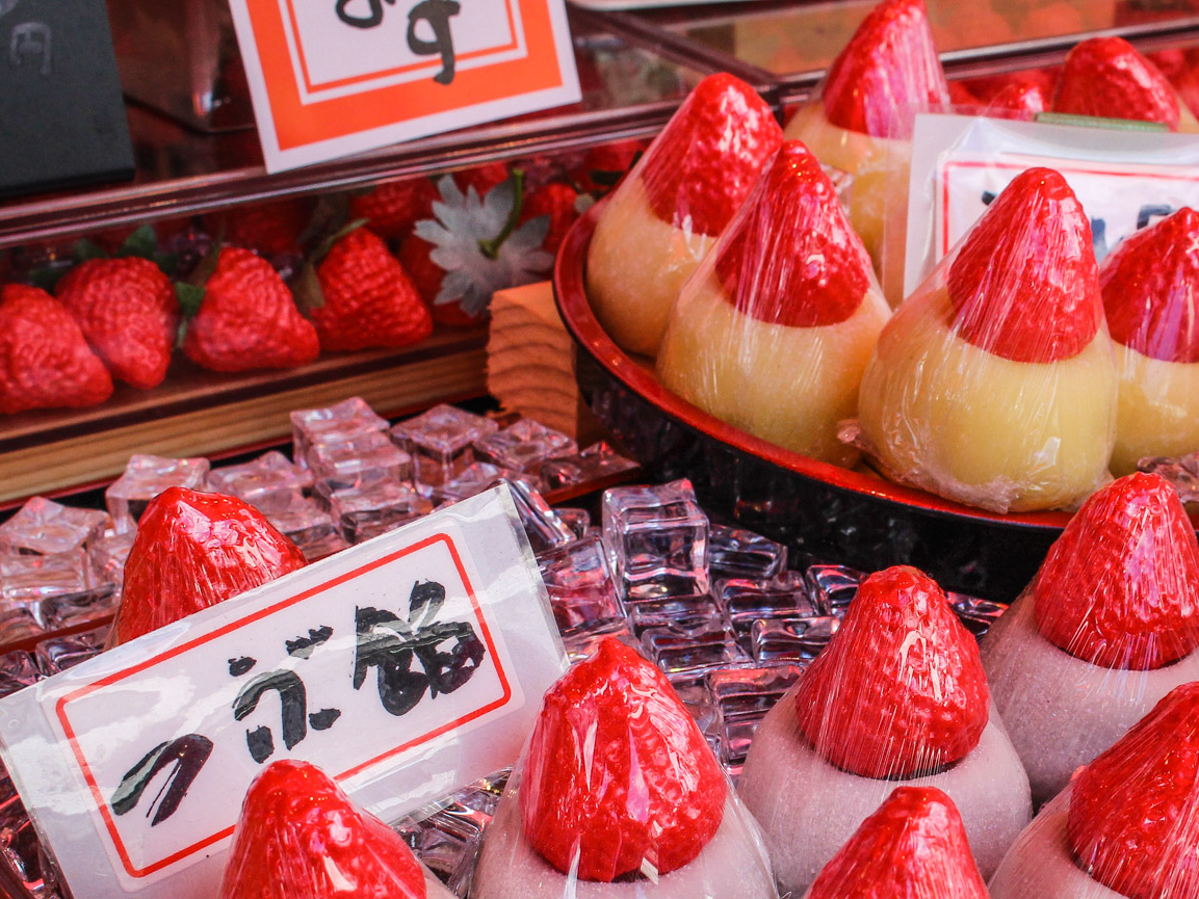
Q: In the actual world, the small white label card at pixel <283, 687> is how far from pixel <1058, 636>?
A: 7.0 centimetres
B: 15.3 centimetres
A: B
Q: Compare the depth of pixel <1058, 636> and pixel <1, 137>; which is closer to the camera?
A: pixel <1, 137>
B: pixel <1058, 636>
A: B
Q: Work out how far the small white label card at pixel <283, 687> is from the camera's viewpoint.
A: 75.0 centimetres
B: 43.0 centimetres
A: B
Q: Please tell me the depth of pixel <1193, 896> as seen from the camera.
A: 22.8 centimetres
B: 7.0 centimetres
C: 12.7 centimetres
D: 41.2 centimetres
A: D
